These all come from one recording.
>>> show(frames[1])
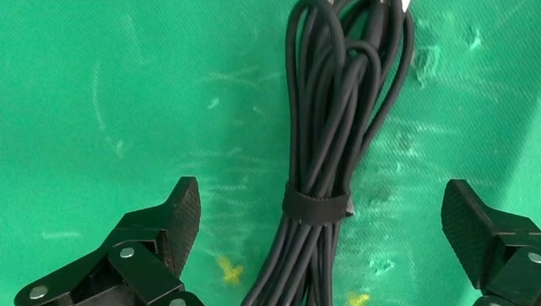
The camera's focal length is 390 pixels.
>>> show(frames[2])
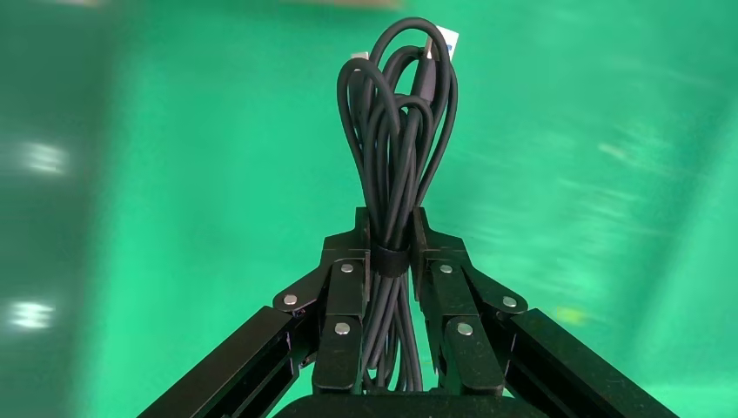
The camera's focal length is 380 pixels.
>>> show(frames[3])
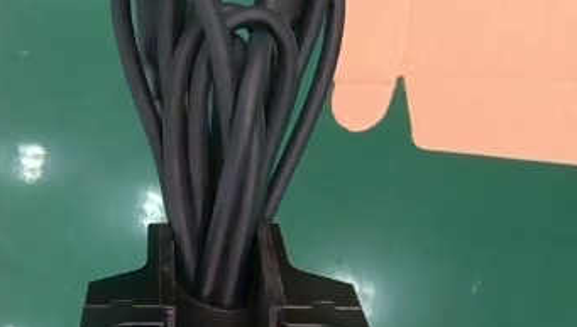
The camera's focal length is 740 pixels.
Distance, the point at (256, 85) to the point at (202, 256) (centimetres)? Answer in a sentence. The Euclidean distance from the point at (256, 85) to the point at (202, 256) measures 3.6 cm.
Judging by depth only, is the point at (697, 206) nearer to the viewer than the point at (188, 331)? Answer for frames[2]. Yep.
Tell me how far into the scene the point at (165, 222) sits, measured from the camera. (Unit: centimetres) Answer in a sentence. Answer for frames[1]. The picture puts the point at (165, 222) at a depth of 12.4 cm.
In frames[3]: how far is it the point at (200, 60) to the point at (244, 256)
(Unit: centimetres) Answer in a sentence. distance from the point at (200, 60) to the point at (244, 256) is roughly 4.0 cm
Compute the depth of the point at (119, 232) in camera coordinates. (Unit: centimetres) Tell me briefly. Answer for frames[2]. The point at (119, 232) is at a depth of 30.4 cm.
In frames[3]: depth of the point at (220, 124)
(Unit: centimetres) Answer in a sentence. Along the camera's viewing axis, the point at (220, 124) is 14.6 cm out.
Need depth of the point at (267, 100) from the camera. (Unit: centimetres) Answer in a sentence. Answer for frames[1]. The camera sees the point at (267, 100) at a depth of 17.2 cm.
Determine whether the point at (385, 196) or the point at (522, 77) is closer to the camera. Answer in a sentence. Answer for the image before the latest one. When the point at (385, 196) and the point at (522, 77) are compared by distance to the camera, the closer is the point at (385, 196).
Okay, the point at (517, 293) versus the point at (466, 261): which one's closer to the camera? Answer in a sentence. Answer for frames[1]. Between the point at (517, 293) and the point at (466, 261), the one more in the foreground is the point at (517, 293).
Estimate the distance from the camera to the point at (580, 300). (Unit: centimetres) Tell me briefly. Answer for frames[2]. The point at (580, 300) is at a depth of 27.0 cm.
